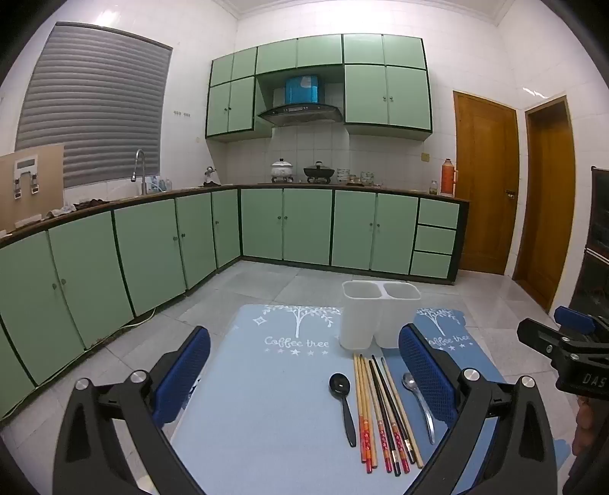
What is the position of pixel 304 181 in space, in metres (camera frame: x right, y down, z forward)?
(-0.001, -0.858, 2.516)

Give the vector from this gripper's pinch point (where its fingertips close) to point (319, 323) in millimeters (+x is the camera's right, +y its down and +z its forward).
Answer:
(34, 115, 398)

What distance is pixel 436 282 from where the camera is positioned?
190.4 cm

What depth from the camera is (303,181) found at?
2.523 m

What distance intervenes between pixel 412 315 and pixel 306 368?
225 millimetres

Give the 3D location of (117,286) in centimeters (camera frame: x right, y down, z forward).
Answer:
(-110.8, 16.3, 104.4)

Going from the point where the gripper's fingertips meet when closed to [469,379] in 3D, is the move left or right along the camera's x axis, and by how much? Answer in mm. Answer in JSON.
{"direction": "right", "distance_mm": 59}

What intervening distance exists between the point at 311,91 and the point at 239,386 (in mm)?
2474

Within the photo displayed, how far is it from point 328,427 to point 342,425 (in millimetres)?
21

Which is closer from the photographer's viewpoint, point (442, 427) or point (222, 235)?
point (442, 427)

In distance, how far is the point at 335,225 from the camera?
2041 millimetres

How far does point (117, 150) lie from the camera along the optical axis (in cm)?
127.2

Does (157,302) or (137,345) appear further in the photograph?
(157,302)

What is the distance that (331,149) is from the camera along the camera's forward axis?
233.6 centimetres

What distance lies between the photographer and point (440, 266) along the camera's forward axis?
6.057 ft

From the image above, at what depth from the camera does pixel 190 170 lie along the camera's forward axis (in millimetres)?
2151

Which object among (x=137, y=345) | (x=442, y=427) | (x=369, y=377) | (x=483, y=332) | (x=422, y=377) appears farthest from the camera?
(x=483, y=332)

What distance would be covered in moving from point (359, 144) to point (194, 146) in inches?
70.54

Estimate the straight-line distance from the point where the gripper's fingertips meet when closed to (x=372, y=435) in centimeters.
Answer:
26.0

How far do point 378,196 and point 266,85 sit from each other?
180.4 cm

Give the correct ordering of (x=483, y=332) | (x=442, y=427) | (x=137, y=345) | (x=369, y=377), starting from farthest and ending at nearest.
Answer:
(x=483, y=332)
(x=137, y=345)
(x=369, y=377)
(x=442, y=427)

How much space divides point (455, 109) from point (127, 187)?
10.736ft

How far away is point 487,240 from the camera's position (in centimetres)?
208.3

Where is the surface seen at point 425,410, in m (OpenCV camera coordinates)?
(0.193, 0.244, 0.278)

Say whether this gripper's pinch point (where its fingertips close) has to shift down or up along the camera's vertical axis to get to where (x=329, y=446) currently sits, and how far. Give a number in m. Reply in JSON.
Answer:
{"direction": "down", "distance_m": 0.219}

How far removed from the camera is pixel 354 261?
2.093 m

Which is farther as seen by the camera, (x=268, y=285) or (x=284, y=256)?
(x=284, y=256)
